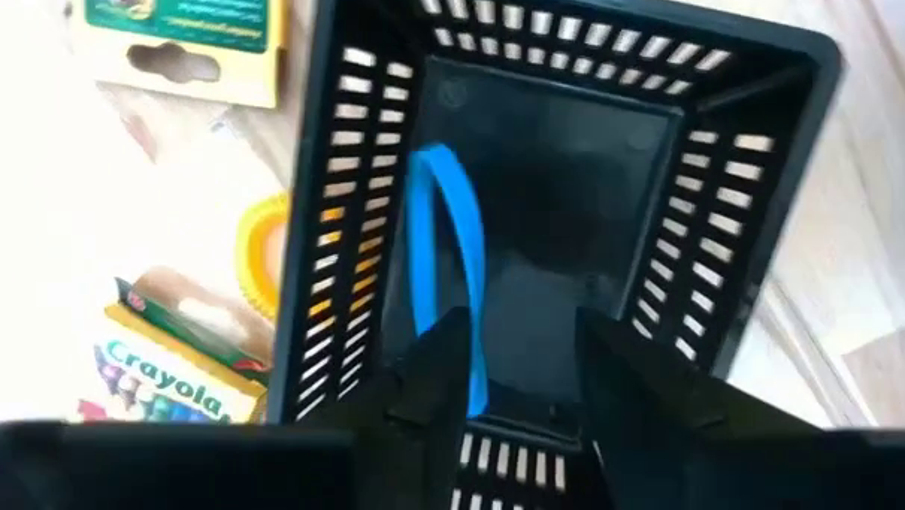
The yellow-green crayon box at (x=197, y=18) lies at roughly 154 millimeters from the camera.
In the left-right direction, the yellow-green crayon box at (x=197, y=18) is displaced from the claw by 100 millimeters left.
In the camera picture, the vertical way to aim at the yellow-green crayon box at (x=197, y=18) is up.
